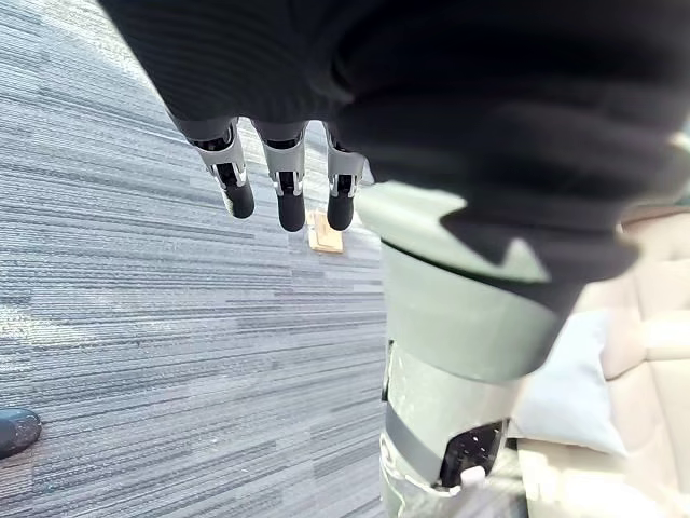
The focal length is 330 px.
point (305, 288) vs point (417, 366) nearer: point (417, 366)
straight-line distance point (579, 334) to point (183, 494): 40.6 inches
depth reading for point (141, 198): 22.8 inches
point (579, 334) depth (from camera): 37.1 inches
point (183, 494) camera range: 21.4 inches
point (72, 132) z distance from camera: 21.1 inches
